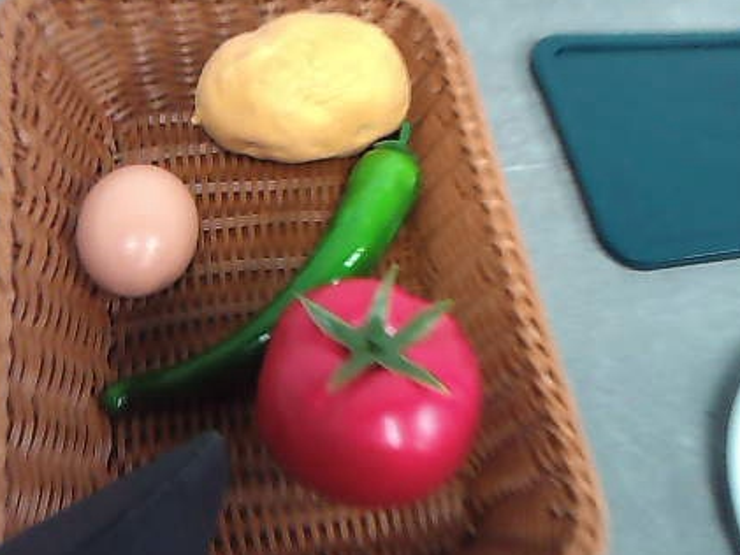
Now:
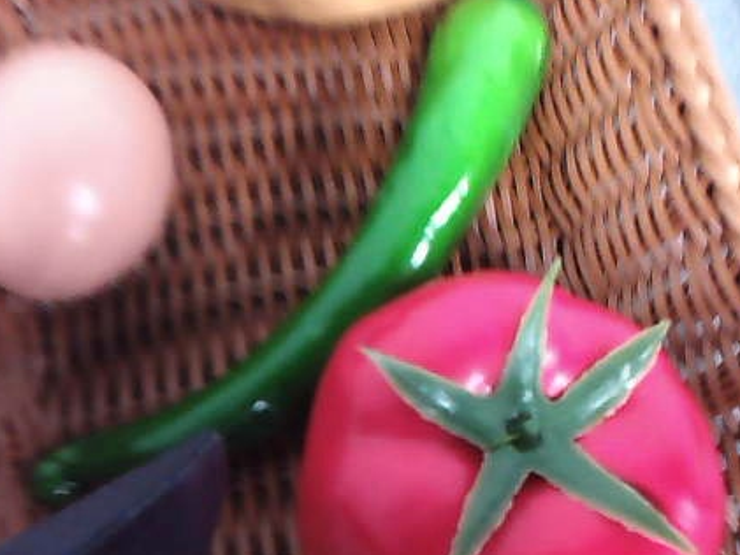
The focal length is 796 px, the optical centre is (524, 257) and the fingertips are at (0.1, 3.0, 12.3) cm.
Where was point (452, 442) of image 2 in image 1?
[337, 346]
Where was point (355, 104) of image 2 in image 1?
[305, 209]
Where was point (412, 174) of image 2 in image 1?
[333, 240]
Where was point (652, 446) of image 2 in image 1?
[440, 358]
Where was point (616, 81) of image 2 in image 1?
[455, 198]
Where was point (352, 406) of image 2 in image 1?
[290, 333]
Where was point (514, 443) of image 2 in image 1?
[369, 350]
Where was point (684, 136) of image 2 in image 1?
[485, 225]
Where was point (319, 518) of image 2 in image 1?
[269, 394]
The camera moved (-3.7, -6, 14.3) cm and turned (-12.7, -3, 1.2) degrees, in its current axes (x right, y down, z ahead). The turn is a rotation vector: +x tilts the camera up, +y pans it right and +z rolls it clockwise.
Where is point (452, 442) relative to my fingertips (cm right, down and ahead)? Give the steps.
Same point in image 1: (337, 346)
Lens distortion: small
Without the rotation = (337, 346) rotated by (12.7, 3, -1.2) degrees = (381, 172)
Shift in y = 172 - 442 = -270 px
Pixels from centre = 172 - 257 = -85 px
Depth = (focal length * move down - pixels from centre * move ahead) / shift = (796 * (-6) - (-85) * 14.3) / (-270) = (-4776 - (-1215.5)) / (-270) = -3560.5 / (-270) = 13.2 cm
Right of the camera = (x - centre x) * depth / focal length = (452 - 524) * 13.2 / 796 = -1.2 cm
Down from the camera = (y - centre y) * depth / focal length = (442 - 257) * 13.2 / 796 = 3.1 cm
From the fingertips = (right, down, depth) - fingertips = (-1.2, 3.1, 13.2) - (0.1, 3.0, 12.3) = (-1.3, 0.1, 0.9) cm
Between the fingers? maybe
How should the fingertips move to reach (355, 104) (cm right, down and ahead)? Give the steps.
Same point in image 1: (305, 209)
Lens distortion: small
Without the rotation = (305, 209) rotated by (12.7, 3, -1.2) degrees = (339, 33)
Shift in y = 33 - 104 = -71 px
Pixels from centre = 33 - 257 = -224 px
Depth = (focal length * move down - pixels from centre * move ahead) / shift = (796 * (-6) - (-224) * 14.3) / (-71) = (-4776 - (-3203.2)) / (-71) = -1572.8 / (-71) = 22.2 cm
Right of the camera = (x - centre x) * depth / focal length = (355 - 524) * 22.2 / 796 = -4.7 cm
Down from the camera = (y - centre y) * depth / focal length = (104 - 257) * 22.2 / 796 = -4.3 cm
From the fingertips = (right, down, depth) - fingertips = (-4.7, -4.3, 22.2) - (0.1, 3.0, 12.3) = (-4.8, -7.3, 9.9) cm
Between the fingers? no
